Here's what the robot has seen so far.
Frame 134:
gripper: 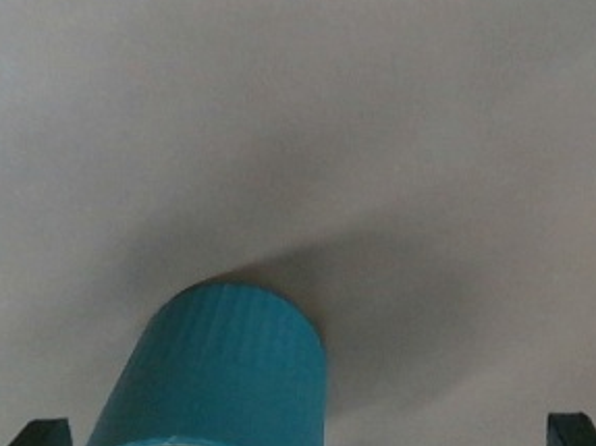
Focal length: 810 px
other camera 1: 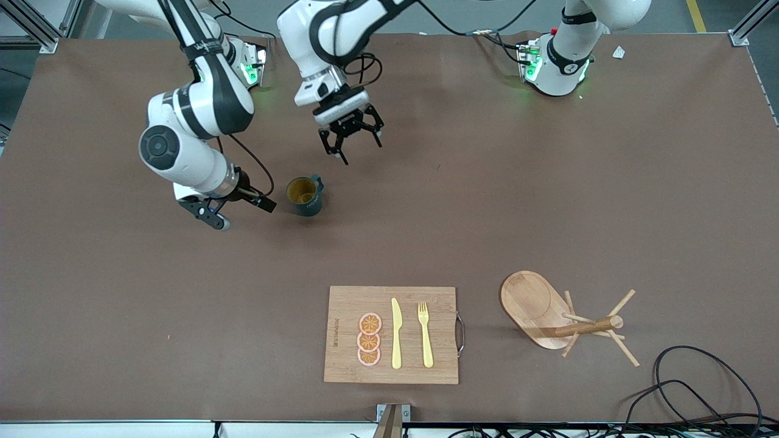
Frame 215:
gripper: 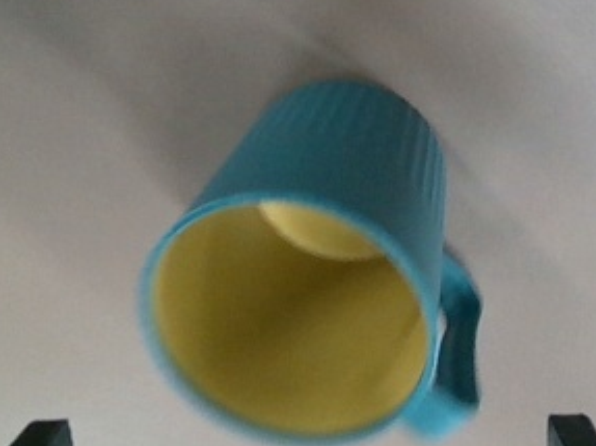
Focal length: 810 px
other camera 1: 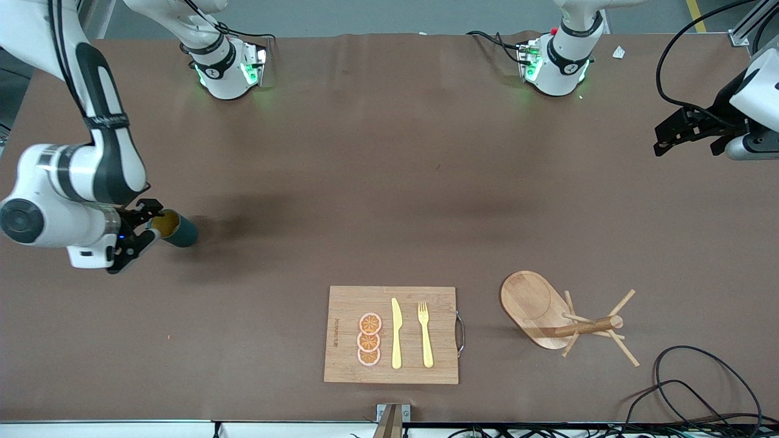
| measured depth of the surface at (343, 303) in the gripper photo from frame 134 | 314 mm |
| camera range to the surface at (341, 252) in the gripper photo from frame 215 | 307 mm |
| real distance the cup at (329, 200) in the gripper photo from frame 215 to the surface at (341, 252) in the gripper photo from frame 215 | 108 mm |
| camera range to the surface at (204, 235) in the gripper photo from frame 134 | 307 mm |
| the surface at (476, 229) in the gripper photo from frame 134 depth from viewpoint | 297 mm |
